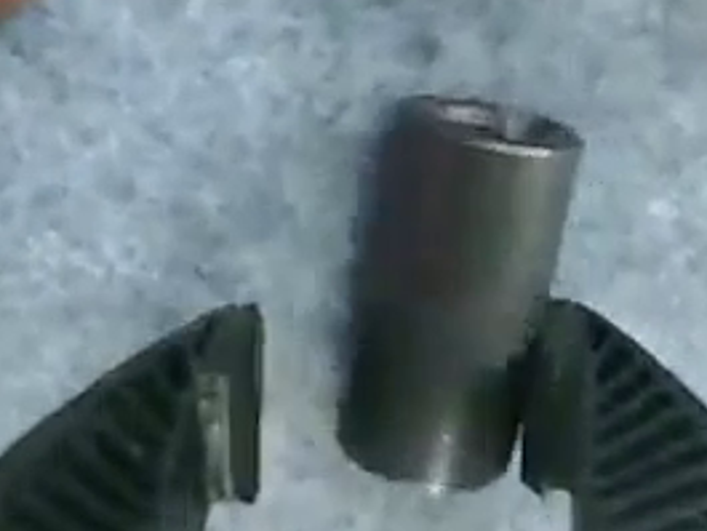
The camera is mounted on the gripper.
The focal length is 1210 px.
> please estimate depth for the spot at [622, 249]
about 123 millimetres
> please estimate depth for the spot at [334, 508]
about 130 millimetres
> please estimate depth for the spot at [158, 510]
about 98 millimetres
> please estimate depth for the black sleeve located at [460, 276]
about 107 millimetres
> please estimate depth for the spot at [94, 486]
about 100 millimetres
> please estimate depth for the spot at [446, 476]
about 114 millimetres
